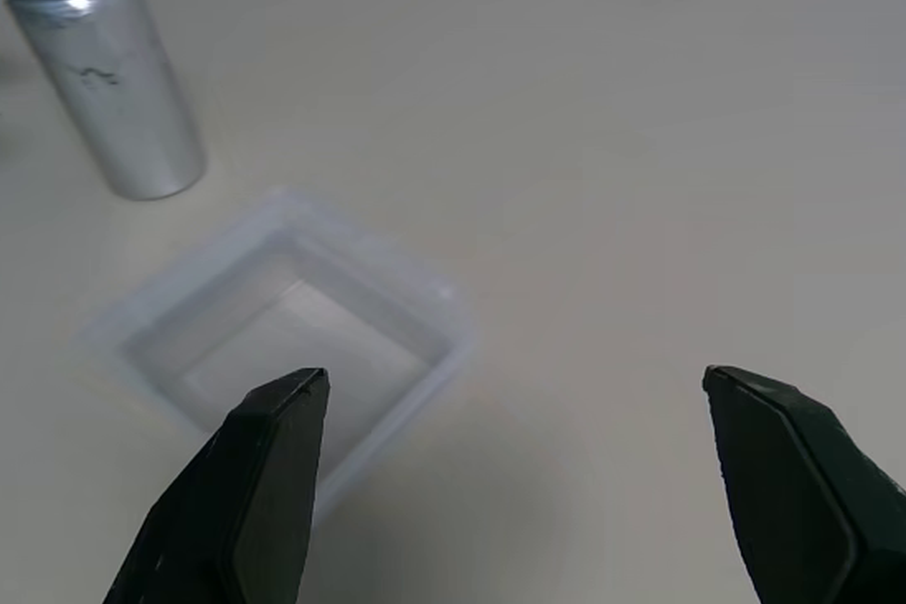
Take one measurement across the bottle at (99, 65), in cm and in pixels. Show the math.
Real span ≈ 5.3 cm
Edges: (56, 89), (156, 34)
Span in pixels = √((156 − 56)² + (89 − 34)²) = 114 px
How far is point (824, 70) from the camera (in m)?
0.415
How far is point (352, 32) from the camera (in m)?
0.457
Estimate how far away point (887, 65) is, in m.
0.418
